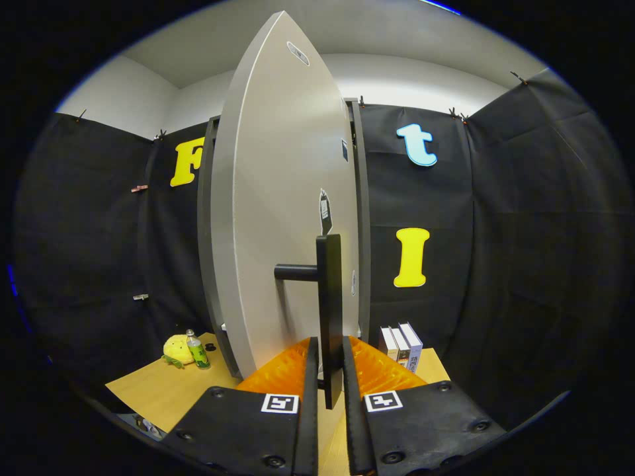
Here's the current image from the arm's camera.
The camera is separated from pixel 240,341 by 10.3 centimeters.
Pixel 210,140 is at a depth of 45.7 centimeters.
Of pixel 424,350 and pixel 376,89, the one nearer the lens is pixel 424,350.
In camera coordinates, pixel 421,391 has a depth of 5.6 centimeters.
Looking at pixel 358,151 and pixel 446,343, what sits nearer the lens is pixel 358,151.
